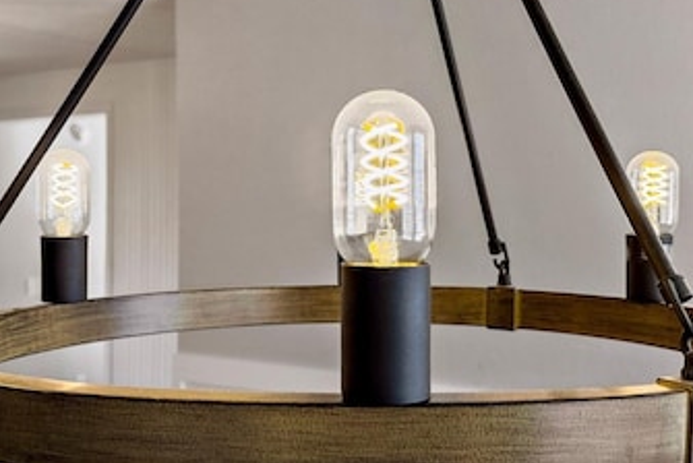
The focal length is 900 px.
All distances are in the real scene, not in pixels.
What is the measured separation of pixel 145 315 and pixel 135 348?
11.7ft

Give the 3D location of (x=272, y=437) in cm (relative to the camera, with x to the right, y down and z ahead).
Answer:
(-4, 12, 53)

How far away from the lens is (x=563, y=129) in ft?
7.06

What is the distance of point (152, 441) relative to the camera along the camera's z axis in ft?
1.81

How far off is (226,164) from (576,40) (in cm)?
114

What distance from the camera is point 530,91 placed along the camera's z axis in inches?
86.3

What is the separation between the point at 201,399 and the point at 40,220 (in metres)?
0.69

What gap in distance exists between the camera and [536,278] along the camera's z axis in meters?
2.19

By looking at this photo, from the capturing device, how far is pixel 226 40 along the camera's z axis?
9.12 feet

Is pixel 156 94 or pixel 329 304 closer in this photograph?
pixel 329 304

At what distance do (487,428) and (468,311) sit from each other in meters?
0.67

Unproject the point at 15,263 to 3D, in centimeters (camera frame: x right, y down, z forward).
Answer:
(-197, 19, 541)

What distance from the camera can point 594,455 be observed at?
1.81ft

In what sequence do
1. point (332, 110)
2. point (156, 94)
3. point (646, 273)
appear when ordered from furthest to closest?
point (156, 94) → point (332, 110) → point (646, 273)

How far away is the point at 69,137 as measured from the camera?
4.92 metres

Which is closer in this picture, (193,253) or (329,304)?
(329,304)

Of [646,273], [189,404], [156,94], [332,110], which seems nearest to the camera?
[189,404]

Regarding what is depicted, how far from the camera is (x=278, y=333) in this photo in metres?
2.65

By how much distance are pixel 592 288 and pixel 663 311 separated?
3.67 feet

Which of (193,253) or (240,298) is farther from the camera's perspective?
(193,253)

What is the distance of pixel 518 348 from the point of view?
2221 millimetres

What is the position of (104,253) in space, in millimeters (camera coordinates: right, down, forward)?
(-1297, 115, 4867)

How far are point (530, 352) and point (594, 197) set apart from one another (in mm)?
409
